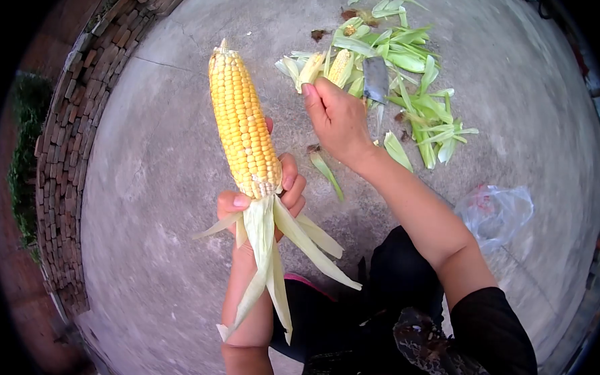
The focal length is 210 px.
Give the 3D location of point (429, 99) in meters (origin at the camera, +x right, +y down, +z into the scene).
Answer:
(0.409, -0.288, 0.527)

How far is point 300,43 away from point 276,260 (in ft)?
2.508

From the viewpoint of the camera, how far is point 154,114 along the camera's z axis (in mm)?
744

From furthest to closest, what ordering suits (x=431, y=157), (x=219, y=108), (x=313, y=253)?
(x=431, y=157)
(x=313, y=253)
(x=219, y=108)

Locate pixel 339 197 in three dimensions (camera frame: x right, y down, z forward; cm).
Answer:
(12.4, 3.0, 63.6)

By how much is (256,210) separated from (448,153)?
2.264 feet

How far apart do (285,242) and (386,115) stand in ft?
1.766

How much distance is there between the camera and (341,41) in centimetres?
60.7

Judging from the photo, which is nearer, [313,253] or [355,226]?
[313,253]

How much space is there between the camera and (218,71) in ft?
0.545

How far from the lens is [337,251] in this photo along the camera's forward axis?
11.58 inches

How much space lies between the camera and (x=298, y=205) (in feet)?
0.746

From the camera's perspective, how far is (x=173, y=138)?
0.730 meters

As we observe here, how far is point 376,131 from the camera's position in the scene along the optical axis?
2.010 feet

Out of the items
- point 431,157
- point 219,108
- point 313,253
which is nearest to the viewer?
point 219,108

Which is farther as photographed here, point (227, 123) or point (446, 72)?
point (446, 72)

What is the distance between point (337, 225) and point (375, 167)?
43.0 cm

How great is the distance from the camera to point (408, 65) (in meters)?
0.595

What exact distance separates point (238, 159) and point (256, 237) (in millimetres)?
76

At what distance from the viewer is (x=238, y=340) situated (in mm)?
235

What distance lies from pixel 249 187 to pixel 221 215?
0.045m

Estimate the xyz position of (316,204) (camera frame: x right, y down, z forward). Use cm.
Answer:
(5.0, 5.3, 64.0)

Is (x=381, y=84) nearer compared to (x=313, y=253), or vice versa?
(x=313, y=253)
